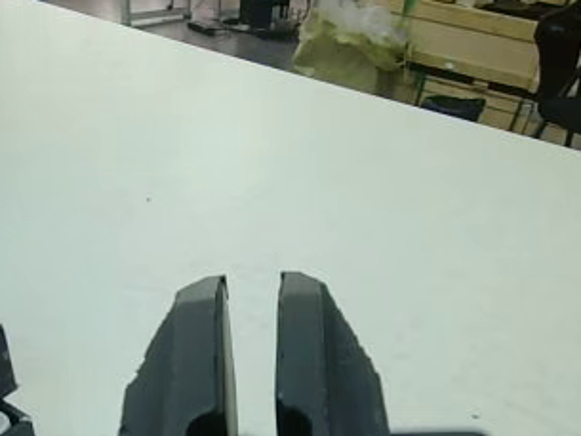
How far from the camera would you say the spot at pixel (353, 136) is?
21.4 inches
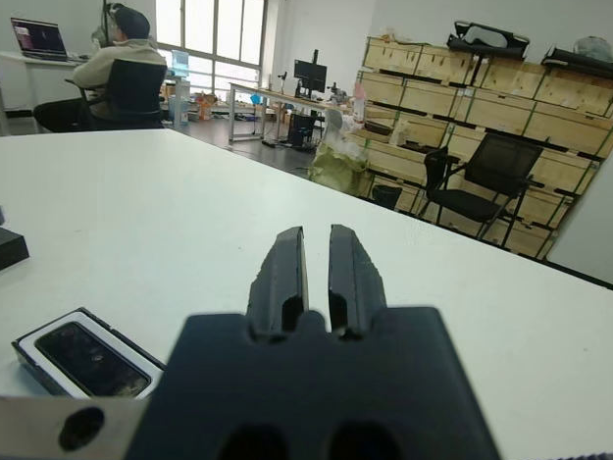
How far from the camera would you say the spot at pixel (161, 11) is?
159.0 inches
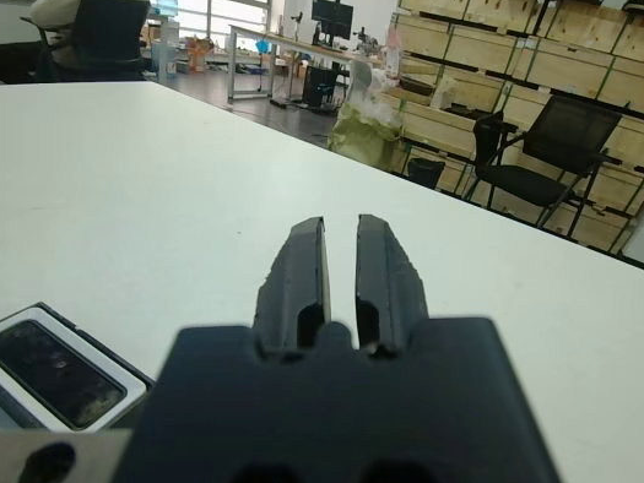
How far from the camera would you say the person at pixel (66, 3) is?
75.0 inches
